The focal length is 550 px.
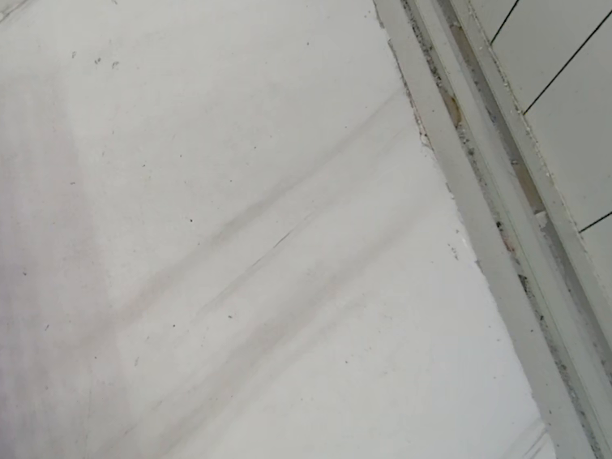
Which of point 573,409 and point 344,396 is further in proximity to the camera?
point 573,409

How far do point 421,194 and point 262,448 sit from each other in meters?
0.16

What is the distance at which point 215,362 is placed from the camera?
0.30 m

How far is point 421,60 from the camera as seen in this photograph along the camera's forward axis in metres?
0.39

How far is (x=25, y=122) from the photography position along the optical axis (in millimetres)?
335

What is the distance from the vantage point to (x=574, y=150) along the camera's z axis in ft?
1.25

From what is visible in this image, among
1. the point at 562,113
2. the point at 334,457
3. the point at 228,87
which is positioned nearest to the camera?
the point at 334,457

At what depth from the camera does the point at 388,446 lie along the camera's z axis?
29.7 centimetres

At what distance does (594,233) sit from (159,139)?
0.893 ft

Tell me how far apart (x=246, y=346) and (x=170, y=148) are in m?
0.13

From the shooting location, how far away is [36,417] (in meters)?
0.28

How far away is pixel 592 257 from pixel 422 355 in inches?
5.56

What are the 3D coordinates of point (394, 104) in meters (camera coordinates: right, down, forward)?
(0.049, -0.072, 0.362)

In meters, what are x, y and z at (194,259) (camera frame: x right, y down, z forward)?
(-0.068, 0.017, 0.317)

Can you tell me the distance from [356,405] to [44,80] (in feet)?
0.91

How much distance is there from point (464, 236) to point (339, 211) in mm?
70

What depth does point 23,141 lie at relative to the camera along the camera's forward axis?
0.33 m

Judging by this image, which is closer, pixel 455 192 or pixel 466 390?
pixel 466 390

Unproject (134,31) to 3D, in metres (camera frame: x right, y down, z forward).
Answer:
(-0.119, -0.128, 0.364)

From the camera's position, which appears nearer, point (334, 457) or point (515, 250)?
point (334, 457)

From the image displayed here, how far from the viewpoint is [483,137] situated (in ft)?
1.24

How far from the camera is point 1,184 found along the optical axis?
12.57 inches

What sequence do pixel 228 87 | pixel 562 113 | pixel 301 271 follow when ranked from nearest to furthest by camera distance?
pixel 301 271
pixel 228 87
pixel 562 113
